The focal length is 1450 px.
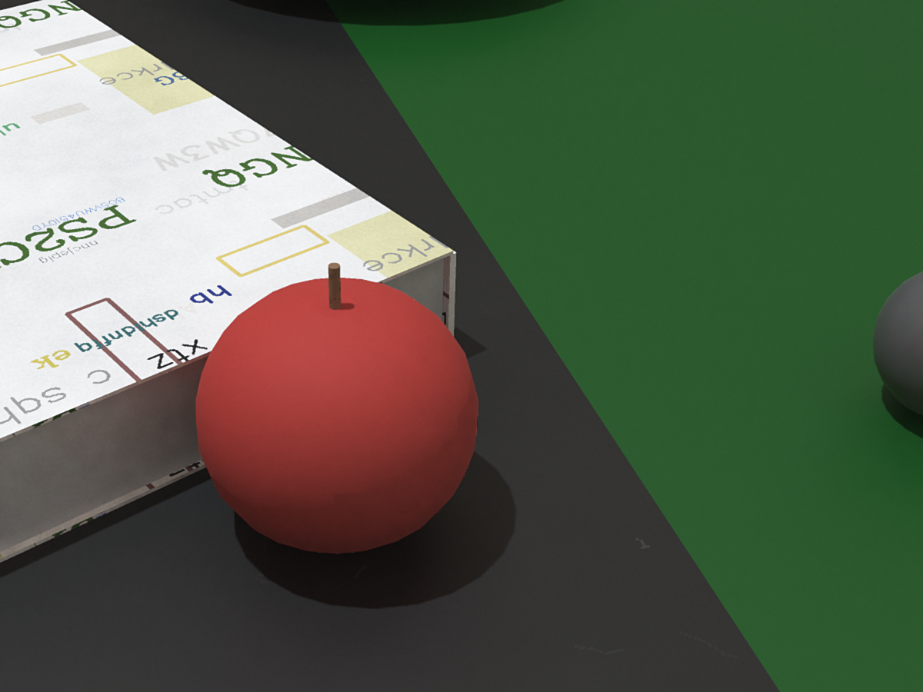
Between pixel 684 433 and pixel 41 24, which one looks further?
pixel 41 24

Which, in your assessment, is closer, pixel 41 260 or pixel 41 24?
pixel 41 260

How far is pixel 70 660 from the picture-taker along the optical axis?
11.71 inches

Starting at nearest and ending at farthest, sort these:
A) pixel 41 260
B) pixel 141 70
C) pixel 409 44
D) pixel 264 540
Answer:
pixel 264 540
pixel 41 260
pixel 141 70
pixel 409 44

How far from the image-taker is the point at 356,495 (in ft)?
0.966

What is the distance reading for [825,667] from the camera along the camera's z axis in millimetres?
302

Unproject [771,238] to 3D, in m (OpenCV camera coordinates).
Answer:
(0.095, -0.033, 0.445)

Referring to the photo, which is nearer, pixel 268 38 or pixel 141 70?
pixel 141 70

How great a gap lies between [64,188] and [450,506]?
0.142 m

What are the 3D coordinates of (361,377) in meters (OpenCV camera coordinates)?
(-0.020, 0.006, 0.292)

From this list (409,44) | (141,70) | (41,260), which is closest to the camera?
(41,260)

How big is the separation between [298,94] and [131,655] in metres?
0.268

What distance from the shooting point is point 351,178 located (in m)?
0.468

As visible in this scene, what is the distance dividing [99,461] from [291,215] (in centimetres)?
9.0

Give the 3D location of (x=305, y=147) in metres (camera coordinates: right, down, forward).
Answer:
(-0.052, -0.067, 0.485)

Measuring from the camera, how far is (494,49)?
55.6 cm

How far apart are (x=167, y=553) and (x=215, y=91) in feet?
0.783

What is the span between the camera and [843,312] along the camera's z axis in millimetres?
413

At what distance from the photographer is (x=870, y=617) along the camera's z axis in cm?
31.4

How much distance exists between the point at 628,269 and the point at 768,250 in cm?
4.6

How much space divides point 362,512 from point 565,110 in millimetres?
254

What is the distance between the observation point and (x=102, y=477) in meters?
0.331

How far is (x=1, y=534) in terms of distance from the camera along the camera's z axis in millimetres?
319
